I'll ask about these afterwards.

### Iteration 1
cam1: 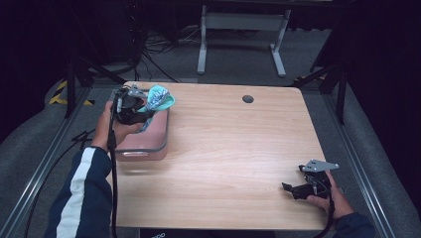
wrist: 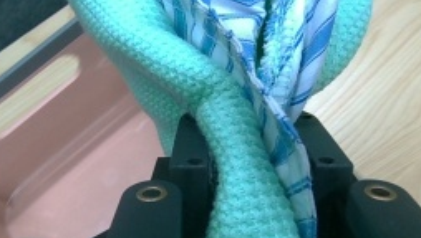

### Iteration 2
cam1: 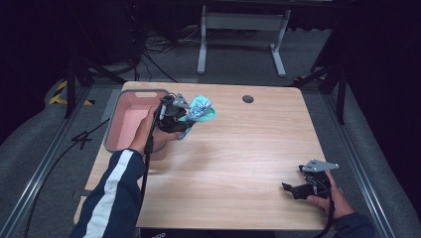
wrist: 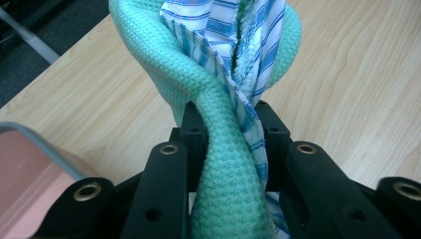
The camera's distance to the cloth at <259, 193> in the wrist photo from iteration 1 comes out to 8.0 centimetres.
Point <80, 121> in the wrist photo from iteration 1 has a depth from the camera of 29.5 centimetres.
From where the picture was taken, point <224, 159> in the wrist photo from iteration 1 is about 8.7 centimetres away.
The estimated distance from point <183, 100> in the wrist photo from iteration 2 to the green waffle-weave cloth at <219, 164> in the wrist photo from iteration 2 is 4.3 centimetres.
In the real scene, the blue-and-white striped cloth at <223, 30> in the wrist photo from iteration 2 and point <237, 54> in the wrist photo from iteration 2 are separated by 1.5 centimetres, point to point.
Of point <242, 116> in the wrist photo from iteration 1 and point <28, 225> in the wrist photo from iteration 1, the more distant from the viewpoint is point <28, 225> in the wrist photo from iteration 1.
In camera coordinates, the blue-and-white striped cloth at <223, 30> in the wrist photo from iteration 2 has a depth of 10.3 centimetres.
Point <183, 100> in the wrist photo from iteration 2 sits 10.8 centimetres from the camera.
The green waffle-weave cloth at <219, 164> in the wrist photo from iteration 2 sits 7.8 centimetres from the camera.
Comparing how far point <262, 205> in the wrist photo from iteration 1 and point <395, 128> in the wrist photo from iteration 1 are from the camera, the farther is point <395, 128> in the wrist photo from iteration 1.
